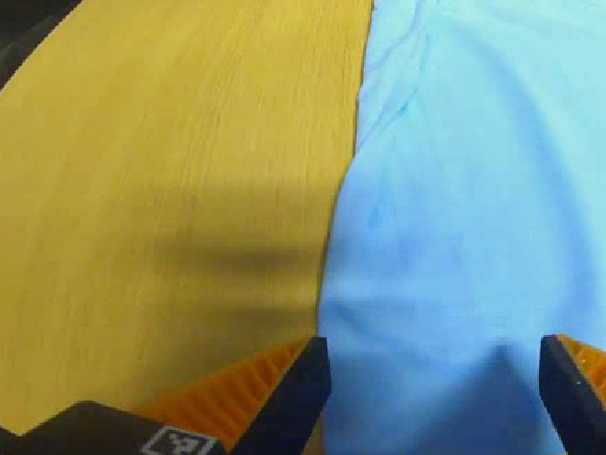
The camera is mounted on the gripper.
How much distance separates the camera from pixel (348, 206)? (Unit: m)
0.211 m
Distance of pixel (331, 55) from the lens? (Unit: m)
0.285 m
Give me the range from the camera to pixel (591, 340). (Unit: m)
0.147 m
